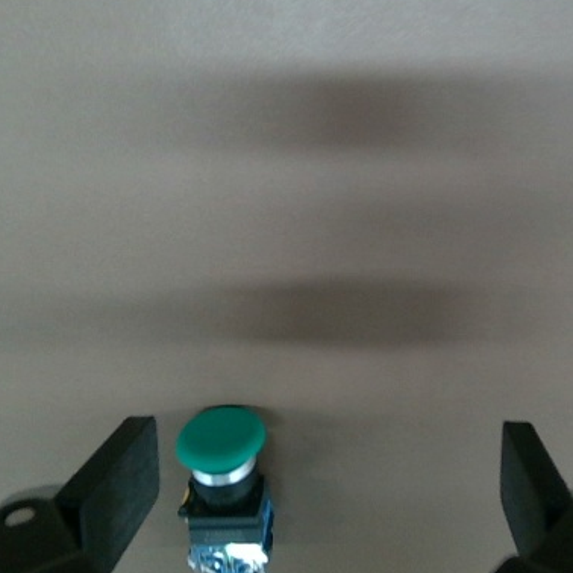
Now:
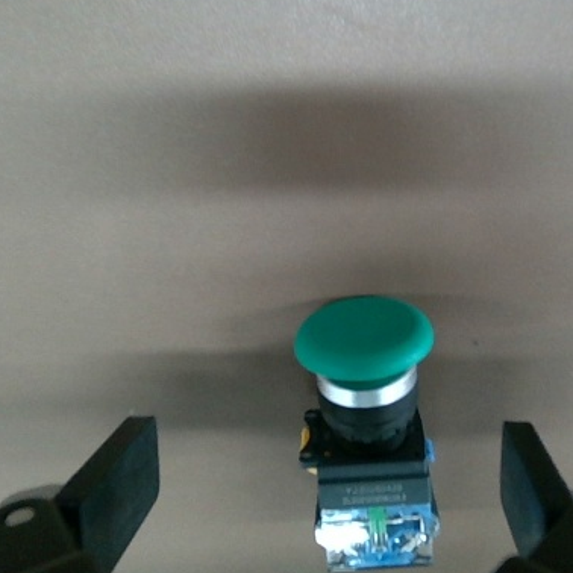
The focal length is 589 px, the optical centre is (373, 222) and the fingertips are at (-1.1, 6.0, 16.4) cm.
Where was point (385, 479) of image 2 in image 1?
[231, 528]
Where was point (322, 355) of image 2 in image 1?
[191, 455]
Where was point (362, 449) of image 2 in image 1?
[217, 509]
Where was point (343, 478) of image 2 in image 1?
[204, 526]
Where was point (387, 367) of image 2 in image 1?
[232, 461]
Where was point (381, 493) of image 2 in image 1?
[228, 536]
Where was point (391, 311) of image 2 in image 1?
[241, 423]
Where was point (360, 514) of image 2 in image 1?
[215, 549]
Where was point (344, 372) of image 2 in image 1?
[206, 464]
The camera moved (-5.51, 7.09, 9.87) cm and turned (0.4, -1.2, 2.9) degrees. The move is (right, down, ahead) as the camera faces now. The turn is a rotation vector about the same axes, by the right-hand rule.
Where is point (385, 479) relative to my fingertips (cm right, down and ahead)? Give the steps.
Same point in image 1: (231, 528)
Lens distortion: small
With the camera's turn undone = (231, 528) rotated by (-0.4, 1.2, -2.9) degrees = (259, 538)
Disparity in x = 259 - 385 = -126 px
Pixels from centre = 259 - 373 = -114 px
Depth = (focal length * move right - pixels from centre * move ahead) / disparity = (589 * (-5.51) - (-114) * 9.87) / (-126) = (-3245.39 - (-1125.18)) / (-126) = -2120.21 / (-126) = 16.8 cm
Right of the camera = (x - centre x) * depth / focal length = (385 - 373) * 16.8 / 589 = 0.3 cm
Down from the camera = (y - centre y) * depth / focal length = (479 - 222) * 16.8 / 589 = 7.3 cm
Offset = (right, down, depth) - fingertips = (0.3, 7.3, 16.8) - (-1.1, 6.0, 16.4) = (1.4, 1.3, 0.4) cm
Between the fingers? maybe
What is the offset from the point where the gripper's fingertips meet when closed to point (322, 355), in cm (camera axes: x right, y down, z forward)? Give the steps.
Same point in image 1: (191, 455)
Lens distortion: small
With the camera's turn undone = (191, 455) rotated by (-0.4, 1.2, -2.9) degrees = (216, 467)
Disparity in y = 467 - 355 = 112 px
Pixels from centre = 467 - 222 = 245 px
Depth = (focal length * move down - pixels from centre * move ahead) / disparity = (589 * 7.09 - 245 * 9.87) / 112 = (4176.01 - 2418.15) / 112 = 1757.86 / 112 = 15.7 cm
Right of the camera = (x - centre x) * depth / focal length = (322 - 373) * 15.7 / 589 = -1.4 cm
Down from the camera = (y - centre y) * depth / focal length = (355 - 222) * 15.7 / 589 = 3.5 cm
Offset = (right, down, depth) - fingertips = (-1.4, 3.5, 15.7) - (-1.1, 6.0, 16.4) = (-0.3, -2.5, -0.7) cm
Between the fingers? no
